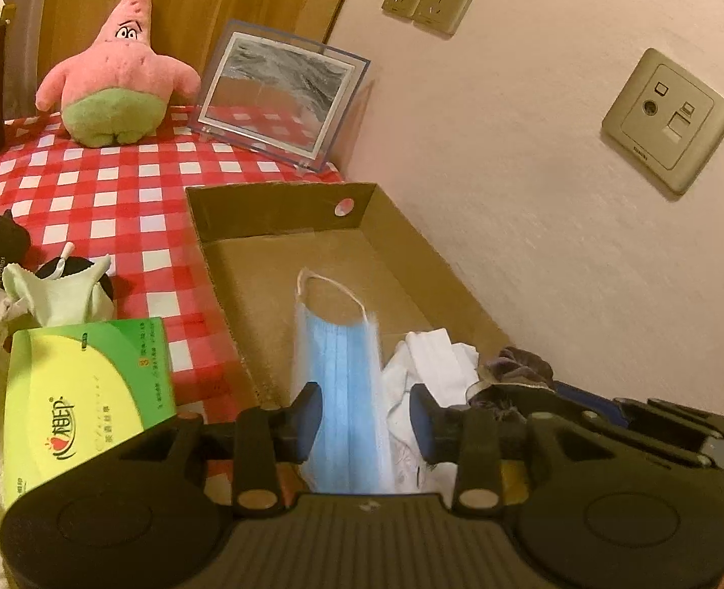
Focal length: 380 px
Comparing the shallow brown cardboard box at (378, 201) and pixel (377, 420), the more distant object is the shallow brown cardboard box at (378, 201).
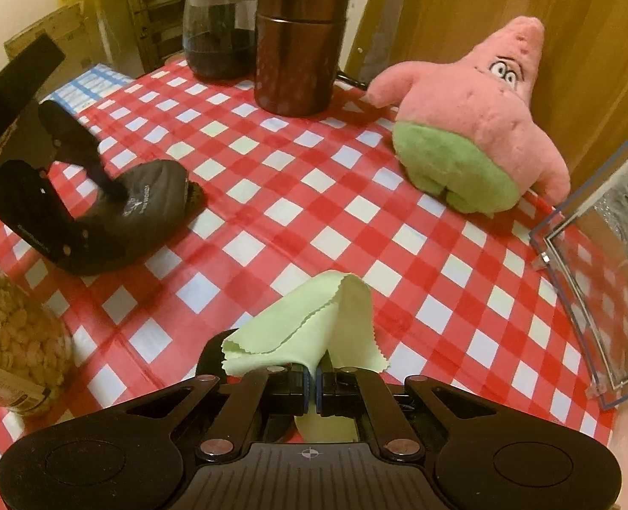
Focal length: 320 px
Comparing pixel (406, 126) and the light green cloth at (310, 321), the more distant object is pixel (406, 126).
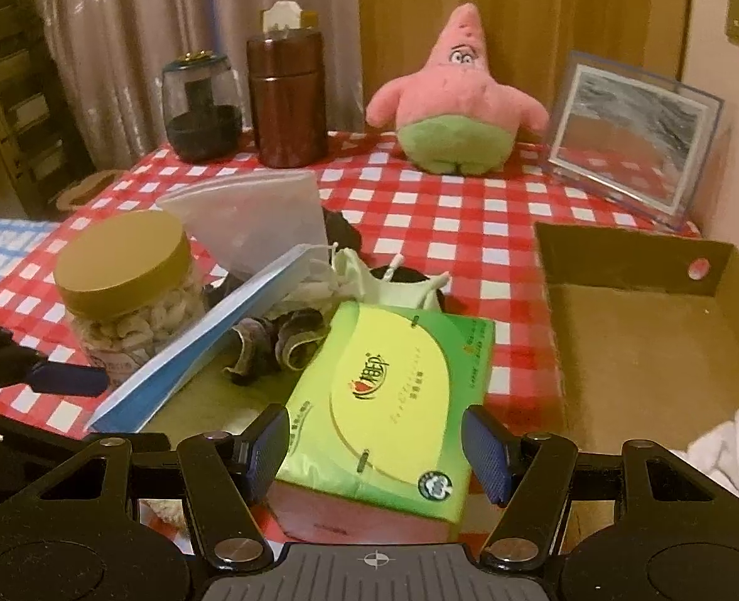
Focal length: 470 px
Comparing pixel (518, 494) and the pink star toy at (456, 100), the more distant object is the pink star toy at (456, 100).
